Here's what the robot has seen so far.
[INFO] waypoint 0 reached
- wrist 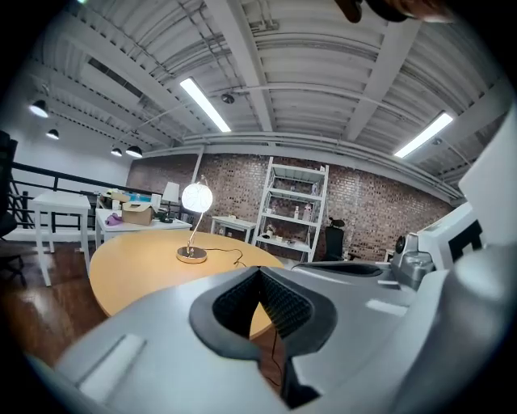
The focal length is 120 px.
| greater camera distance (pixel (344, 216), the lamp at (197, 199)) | pixel (344, 216) |
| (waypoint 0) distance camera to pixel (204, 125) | 2.82 m |
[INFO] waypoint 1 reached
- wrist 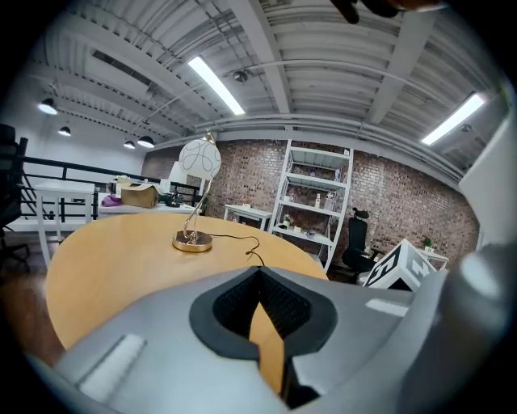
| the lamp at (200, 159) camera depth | 0.30 m |
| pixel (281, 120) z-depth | 2.07 m |
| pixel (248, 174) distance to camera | 2.72 m |
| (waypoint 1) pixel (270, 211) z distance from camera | 2.52 m |
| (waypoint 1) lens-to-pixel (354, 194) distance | 1.91 m |
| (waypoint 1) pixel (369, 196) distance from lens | 1.80 m |
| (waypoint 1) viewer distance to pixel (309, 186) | 2.17 m |
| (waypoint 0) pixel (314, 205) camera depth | 2.32 m |
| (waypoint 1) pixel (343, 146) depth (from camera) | 1.96 m |
